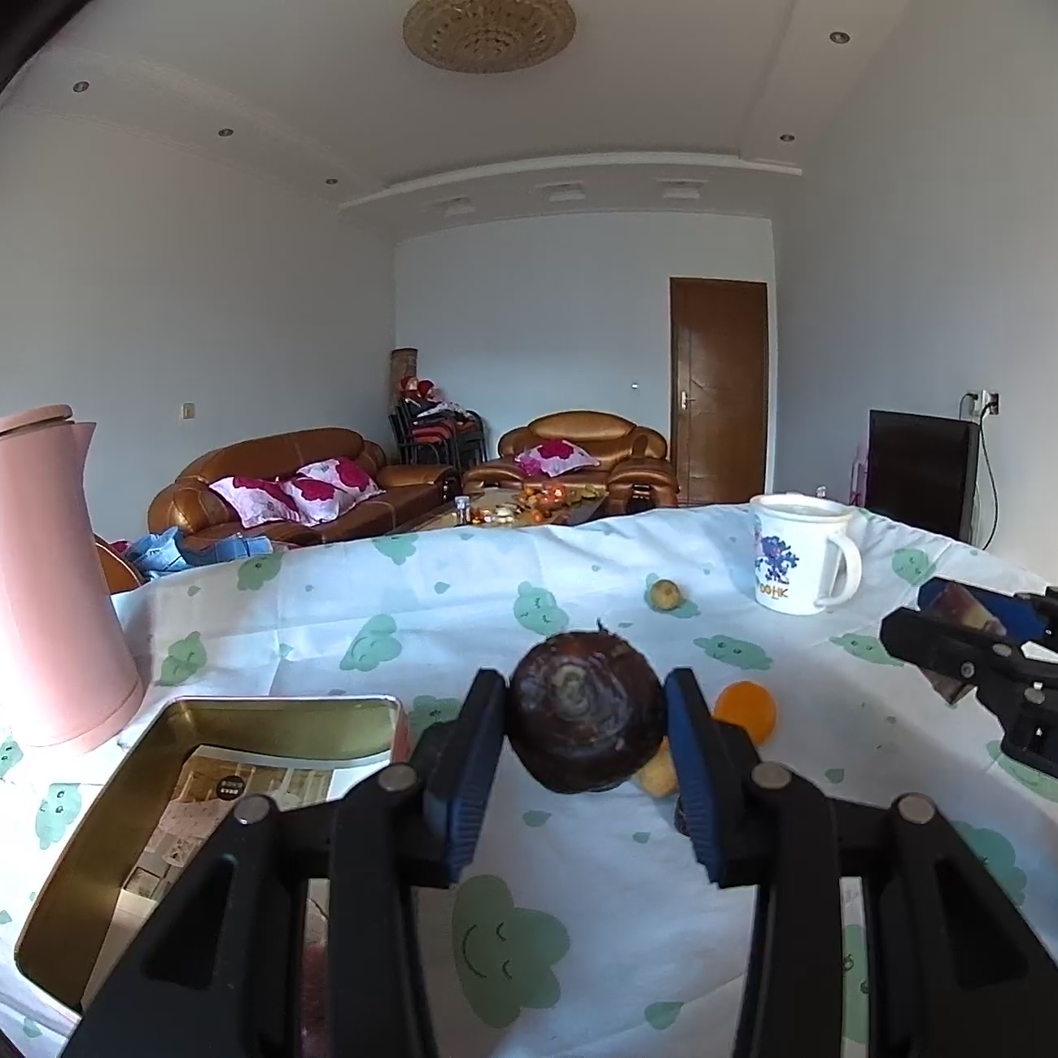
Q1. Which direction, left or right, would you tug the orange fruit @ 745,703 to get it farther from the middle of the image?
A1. right

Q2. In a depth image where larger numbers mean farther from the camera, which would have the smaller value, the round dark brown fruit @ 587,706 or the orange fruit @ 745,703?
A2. the round dark brown fruit

